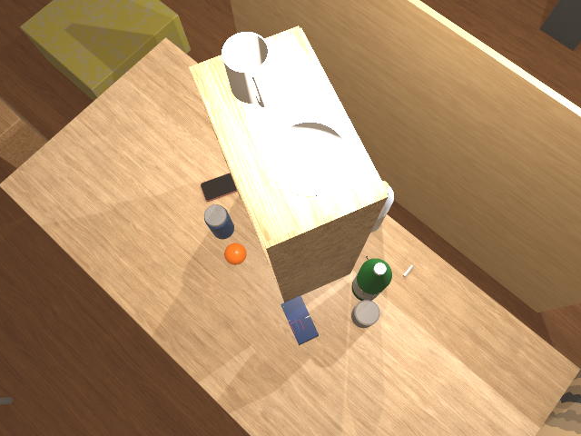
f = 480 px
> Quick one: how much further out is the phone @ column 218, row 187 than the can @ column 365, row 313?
0.24 m
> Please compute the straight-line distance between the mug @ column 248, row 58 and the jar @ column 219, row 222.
0.64 m
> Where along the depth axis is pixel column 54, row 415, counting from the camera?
2.10 m
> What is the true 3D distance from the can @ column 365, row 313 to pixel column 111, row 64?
1.74 m
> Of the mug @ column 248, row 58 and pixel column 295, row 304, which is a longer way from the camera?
pixel column 295, row 304
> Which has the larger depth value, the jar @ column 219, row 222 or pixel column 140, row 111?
pixel column 140, row 111
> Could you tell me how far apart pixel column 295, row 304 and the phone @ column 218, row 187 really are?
0.48 m
